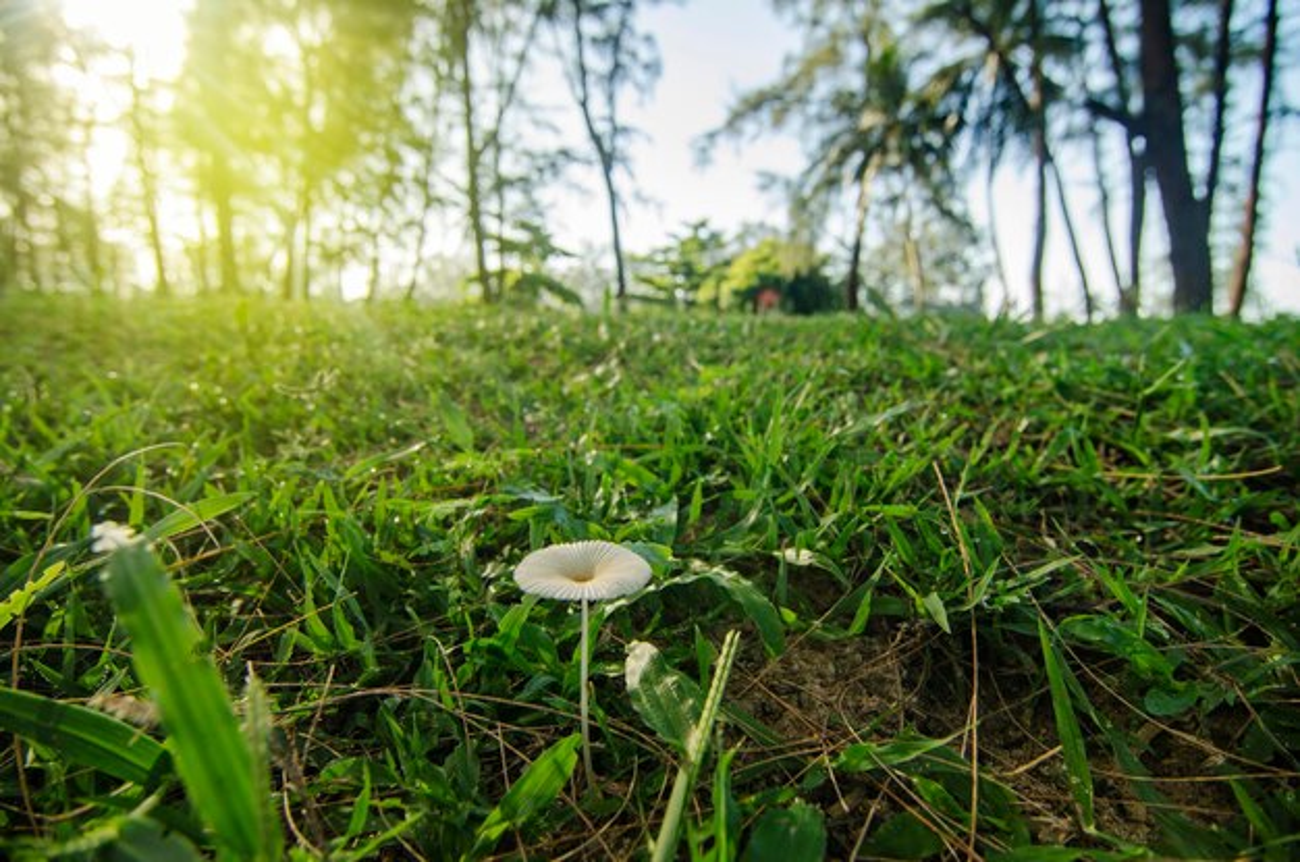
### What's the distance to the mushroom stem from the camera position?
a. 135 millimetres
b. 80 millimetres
a. 135 millimetres

